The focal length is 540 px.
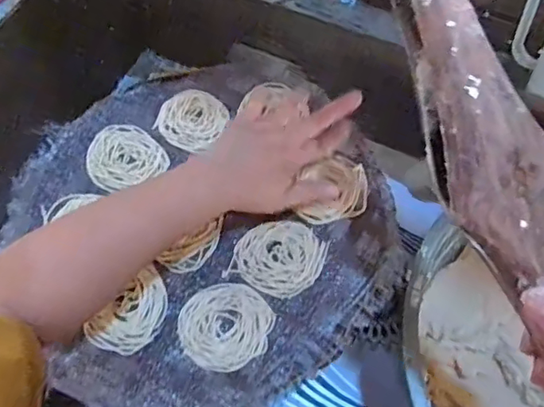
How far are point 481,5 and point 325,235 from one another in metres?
0.45

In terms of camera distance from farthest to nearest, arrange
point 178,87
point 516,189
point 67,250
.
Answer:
1. point 178,87
2. point 67,250
3. point 516,189

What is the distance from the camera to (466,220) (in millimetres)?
300

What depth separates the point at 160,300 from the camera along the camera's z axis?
47.1 centimetres

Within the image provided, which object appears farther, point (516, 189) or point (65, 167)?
point (65, 167)

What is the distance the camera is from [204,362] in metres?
0.44

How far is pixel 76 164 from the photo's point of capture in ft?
1.77

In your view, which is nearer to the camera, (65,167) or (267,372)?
(267,372)

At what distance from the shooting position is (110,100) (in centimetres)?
56.8

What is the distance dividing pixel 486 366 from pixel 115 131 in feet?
1.57

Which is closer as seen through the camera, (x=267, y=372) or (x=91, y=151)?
(x=267, y=372)

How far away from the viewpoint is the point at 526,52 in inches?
27.06

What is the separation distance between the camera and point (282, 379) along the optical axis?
43.9 cm

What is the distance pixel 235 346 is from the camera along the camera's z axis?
453 millimetres

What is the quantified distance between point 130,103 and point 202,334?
0.858 feet

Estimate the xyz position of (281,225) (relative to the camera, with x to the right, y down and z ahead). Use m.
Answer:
(0.009, 0.020, 0.505)

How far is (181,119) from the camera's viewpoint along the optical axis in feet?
1.83

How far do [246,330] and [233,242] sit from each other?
83 mm

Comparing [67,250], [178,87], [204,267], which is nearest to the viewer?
[67,250]

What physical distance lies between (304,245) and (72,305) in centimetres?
21.5

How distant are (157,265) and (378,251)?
0.20 m

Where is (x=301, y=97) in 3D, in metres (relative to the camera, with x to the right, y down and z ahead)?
(0.028, -0.099, 0.504)

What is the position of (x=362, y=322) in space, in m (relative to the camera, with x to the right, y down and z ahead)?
(0.078, 0.102, 0.465)
